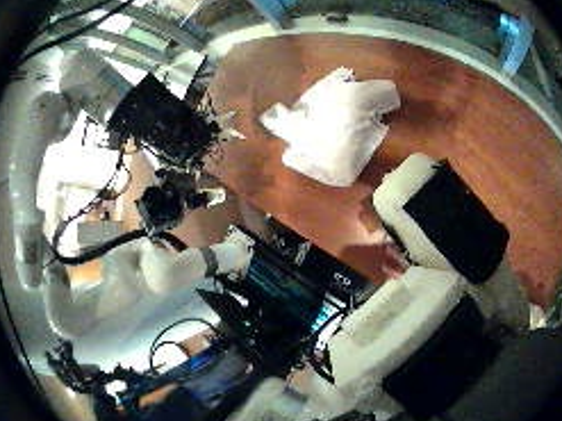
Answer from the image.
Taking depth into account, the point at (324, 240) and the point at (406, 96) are 39 cm apart.
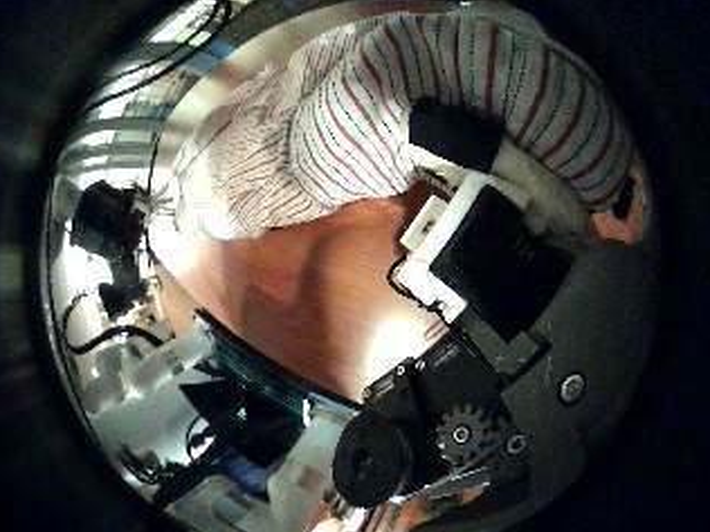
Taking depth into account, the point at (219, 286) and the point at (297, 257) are 18 cm apart.
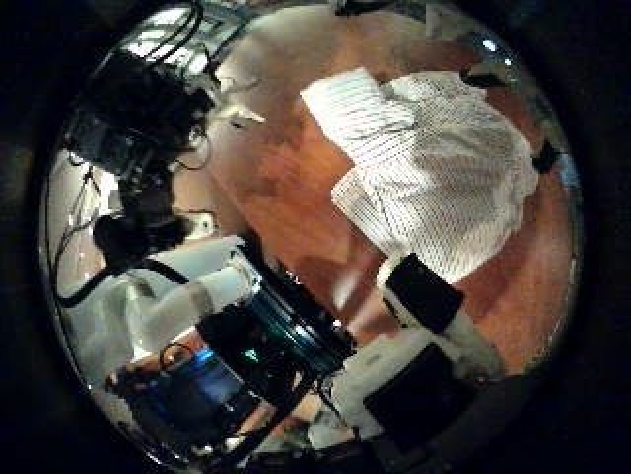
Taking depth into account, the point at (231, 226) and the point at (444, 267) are 162 cm apart.
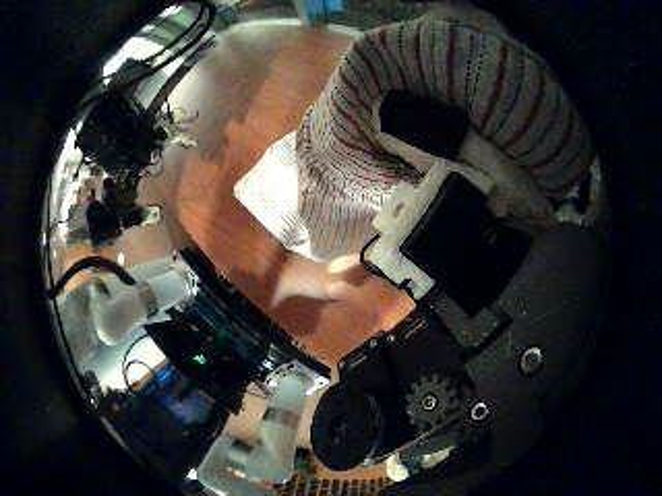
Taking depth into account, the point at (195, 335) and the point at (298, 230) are 57 cm apart.
